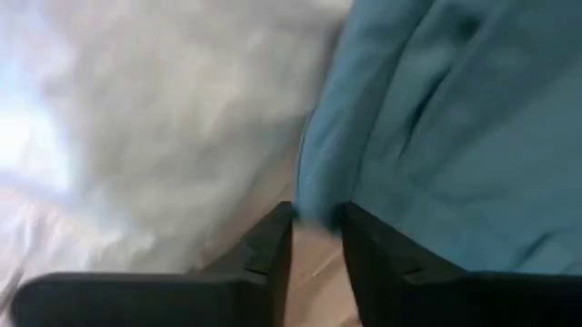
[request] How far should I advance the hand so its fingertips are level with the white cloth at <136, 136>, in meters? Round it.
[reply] 0.02
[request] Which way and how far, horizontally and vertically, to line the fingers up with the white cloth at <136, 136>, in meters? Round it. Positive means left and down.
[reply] 0.07, -0.03
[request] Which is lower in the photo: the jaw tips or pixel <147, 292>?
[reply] pixel <147, 292>
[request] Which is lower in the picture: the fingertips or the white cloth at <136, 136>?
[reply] the fingertips
